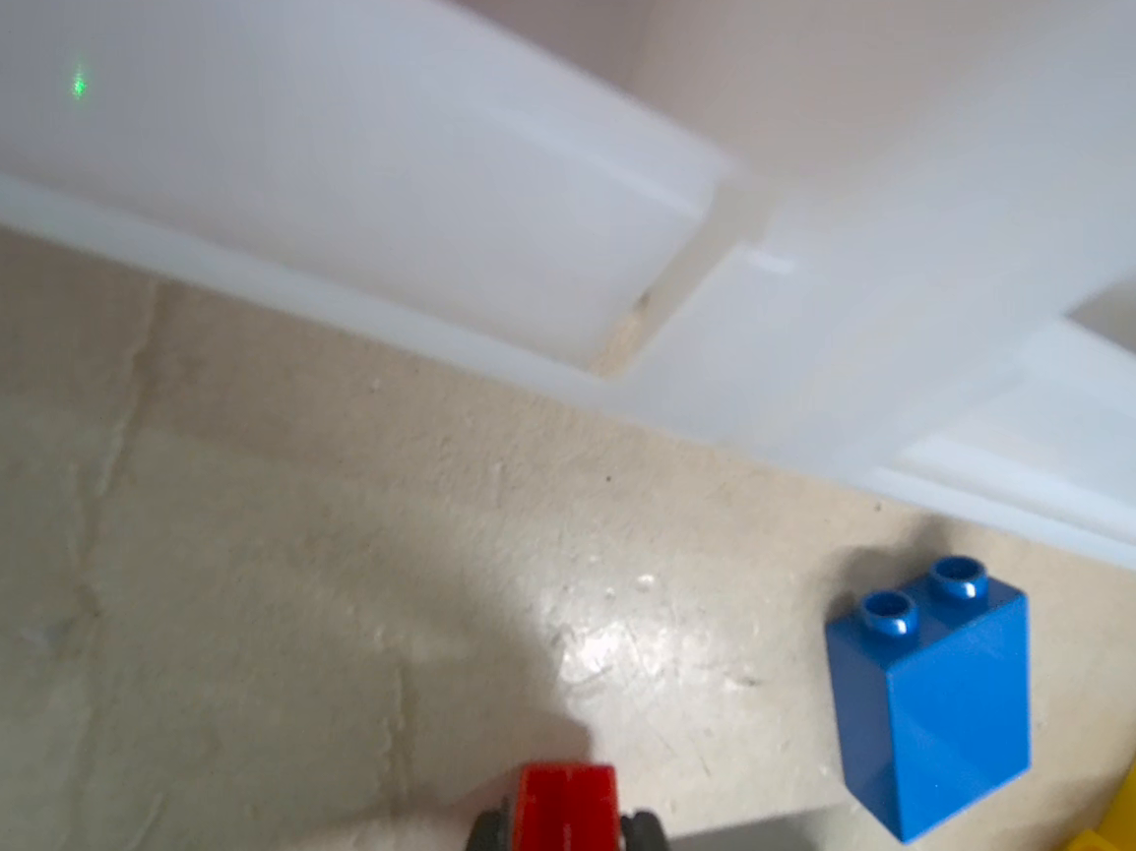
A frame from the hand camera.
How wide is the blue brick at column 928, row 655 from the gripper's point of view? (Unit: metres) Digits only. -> 0.035
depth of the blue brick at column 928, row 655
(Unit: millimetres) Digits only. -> 113
